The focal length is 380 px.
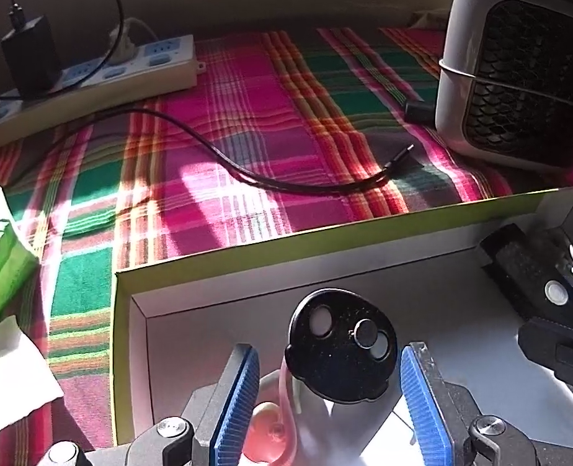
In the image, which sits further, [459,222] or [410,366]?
[459,222]

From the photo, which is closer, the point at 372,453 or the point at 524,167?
the point at 372,453

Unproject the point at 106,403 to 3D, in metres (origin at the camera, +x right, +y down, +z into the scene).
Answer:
(-0.078, 0.070, 0.138)

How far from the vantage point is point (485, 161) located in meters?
0.227

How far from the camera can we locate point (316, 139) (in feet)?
0.807

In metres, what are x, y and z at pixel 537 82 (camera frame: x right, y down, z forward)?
(0.140, -0.089, 0.172)

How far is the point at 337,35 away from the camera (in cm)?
38.7

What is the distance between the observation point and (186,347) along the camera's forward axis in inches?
6.02

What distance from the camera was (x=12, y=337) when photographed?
0.475 feet

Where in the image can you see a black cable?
(285, 187)

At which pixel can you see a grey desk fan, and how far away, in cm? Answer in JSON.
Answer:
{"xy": [531, 62], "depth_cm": 16.6}

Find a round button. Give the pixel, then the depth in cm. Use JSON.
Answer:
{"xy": [557, 293], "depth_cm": 13.6}

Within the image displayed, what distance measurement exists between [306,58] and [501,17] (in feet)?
0.702

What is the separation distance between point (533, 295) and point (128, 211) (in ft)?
0.701

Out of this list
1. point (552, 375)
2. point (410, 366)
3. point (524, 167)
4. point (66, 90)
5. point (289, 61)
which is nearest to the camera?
point (410, 366)

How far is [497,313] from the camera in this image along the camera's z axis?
0.156 metres

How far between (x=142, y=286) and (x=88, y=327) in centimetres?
4.5

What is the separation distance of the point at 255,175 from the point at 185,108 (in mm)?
109

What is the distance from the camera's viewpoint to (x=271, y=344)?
0.503 feet

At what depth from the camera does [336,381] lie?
127 millimetres
